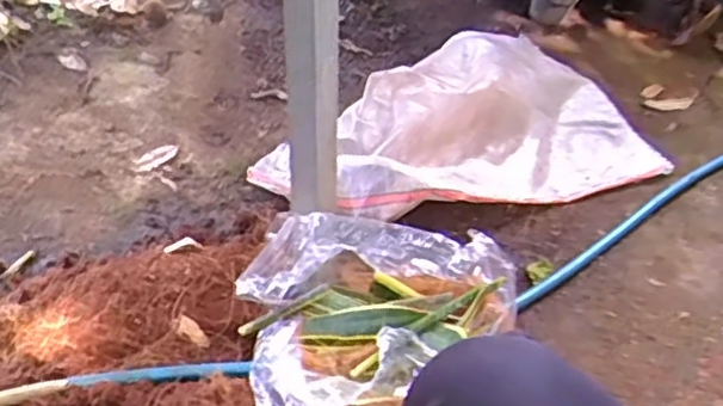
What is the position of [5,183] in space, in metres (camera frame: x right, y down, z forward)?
(-0.581, -0.032, 1.249)

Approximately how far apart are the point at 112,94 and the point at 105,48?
0.18 metres

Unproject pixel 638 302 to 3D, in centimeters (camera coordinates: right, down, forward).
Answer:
(42.7, 15.4, 117.8)

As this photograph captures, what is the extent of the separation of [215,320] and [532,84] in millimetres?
821

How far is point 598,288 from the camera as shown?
119.4 centimetres

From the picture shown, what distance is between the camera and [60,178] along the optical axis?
49.58 inches

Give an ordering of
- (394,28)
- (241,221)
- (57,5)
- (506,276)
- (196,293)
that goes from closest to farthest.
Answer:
1. (506,276)
2. (196,293)
3. (241,221)
4. (57,5)
5. (394,28)

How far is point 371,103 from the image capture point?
1.28 metres

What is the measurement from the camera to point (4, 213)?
1.19 meters

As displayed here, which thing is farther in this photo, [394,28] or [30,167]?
[394,28]

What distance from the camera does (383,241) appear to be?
88.6cm

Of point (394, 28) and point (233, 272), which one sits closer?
point (233, 272)

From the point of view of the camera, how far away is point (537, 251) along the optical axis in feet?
4.07

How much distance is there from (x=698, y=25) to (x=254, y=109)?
116.0 cm

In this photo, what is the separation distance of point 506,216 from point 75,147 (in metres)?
0.75

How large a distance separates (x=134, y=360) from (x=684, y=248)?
0.90 metres

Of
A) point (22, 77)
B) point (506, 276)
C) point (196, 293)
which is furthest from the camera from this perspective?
point (22, 77)

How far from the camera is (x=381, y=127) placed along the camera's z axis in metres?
1.28

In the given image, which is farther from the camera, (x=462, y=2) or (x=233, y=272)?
(x=462, y=2)

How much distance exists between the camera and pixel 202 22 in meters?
1.67

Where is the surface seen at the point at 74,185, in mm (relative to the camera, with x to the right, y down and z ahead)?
(-467, -28, 1245)

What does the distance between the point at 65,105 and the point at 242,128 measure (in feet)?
1.09

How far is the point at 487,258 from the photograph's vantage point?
905 mm
